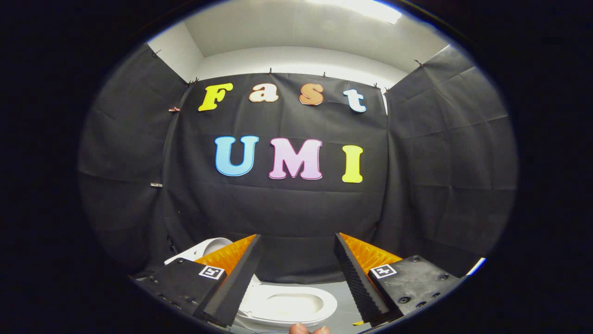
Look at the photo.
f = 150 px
Looking at point <268, 86> and point <217, 181>, what sits nearer the lens is point <217, 181>.
The camera sees point <347, 106> at a depth of 1.104 m.
In the real scene, point <347, 106> and point <217, 181> are separated by 1.196 m, point to point.
Comparing how far point <397, 196> and point <423, 145> are from the camera, the nearer is point <423, 145>.
Point <247, 152> lies at roughly 0.972 m from the camera.
Between point <423, 145> and point <230, 153>, the distance is 1.318 m.
Straight-line distance, point <397, 196> to point <268, 86>: 1.443 m.
